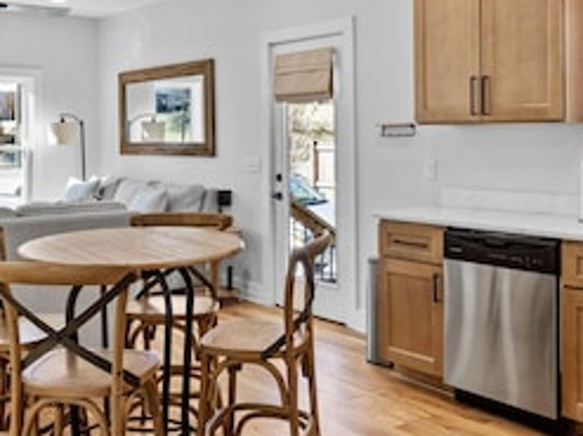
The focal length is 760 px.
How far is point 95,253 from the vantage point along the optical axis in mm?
2614

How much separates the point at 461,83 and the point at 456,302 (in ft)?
3.75

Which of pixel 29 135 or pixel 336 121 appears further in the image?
pixel 29 135

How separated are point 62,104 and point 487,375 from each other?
225 inches

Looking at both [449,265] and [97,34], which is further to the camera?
[97,34]

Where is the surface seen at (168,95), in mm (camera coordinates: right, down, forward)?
(-1158, -1167, 7022)

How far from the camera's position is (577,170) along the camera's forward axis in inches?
154

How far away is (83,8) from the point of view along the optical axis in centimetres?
734

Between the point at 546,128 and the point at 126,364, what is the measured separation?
2.57 m

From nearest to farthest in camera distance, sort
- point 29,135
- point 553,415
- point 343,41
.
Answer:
point 553,415 < point 343,41 < point 29,135

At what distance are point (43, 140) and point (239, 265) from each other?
114 inches

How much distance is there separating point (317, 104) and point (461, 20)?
1765mm

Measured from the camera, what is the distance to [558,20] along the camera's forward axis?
3.54 meters

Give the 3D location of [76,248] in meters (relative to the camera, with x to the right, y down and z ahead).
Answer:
(-0.77, 0.10, 2.73)

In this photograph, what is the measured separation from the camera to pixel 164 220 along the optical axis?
3550mm

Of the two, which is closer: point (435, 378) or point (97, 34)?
point (435, 378)

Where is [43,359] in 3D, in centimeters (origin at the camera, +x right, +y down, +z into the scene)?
(-86, 48, 267)

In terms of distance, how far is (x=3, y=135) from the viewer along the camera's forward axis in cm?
762

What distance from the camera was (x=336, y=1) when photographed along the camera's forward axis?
5207 millimetres

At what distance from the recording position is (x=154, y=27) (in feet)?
23.5

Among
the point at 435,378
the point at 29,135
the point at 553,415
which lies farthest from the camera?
the point at 29,135

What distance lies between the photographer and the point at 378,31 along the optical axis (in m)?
4.91

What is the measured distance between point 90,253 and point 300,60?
324 centimetres
